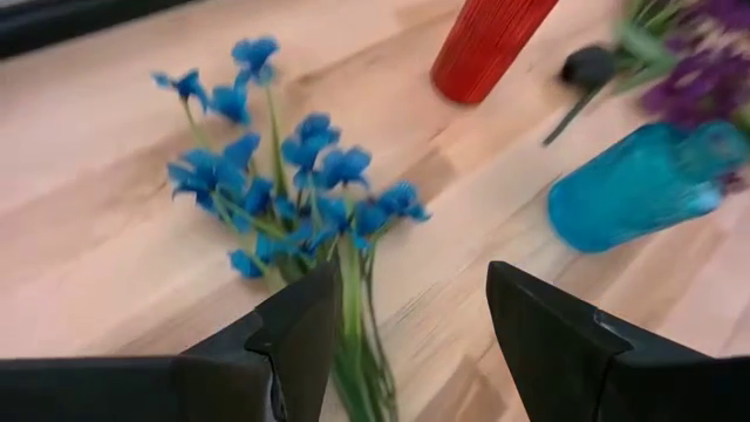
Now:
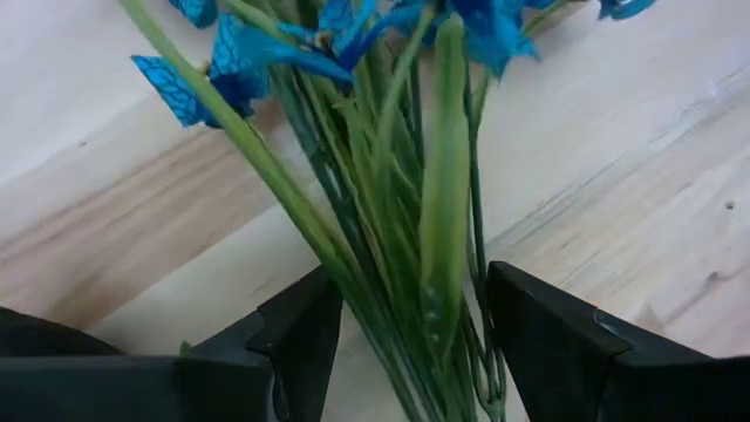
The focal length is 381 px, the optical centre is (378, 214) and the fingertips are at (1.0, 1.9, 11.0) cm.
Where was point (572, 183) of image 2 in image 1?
[418, 293]
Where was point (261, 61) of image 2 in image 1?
[276, 250]
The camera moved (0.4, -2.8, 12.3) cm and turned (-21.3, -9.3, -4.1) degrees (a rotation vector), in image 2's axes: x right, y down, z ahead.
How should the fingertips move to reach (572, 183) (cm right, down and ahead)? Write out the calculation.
Match in image 1: (418, 293)
Lens distortion: small
With the camera's turn undone = (418, 293) rotated by (21.3, 9.3, 4.1) degrees = (481, 155)
Shift in x = 481 - 572 = -91 px
Pixels from centre = 481 - 378 = 103 px
Depth = (focal length * move right - pixels from centre * move ahead) / shift = (381 * 0.4 - 103 * 12.3) / (-91) = (152.4 - 1266.9) / (-91) = -1114.5 / (-91) = 12.2 cm
Right of the camera = (x - centre x) * depth / focal length = (572 - 378) * 12.2 / 381 = 6.2 cm
Down from the camera = (y - centre y) * depth / focal length = (183 - 214) * 12.2 / 381 = -1.0 cm
Offset = (right, down, depth) - fingertips = (6.2, -1.0, 12.2) - (1.0, 1.9, 11.0) = (5.2, -2.9, 1.2) cm
Between the fingers? no
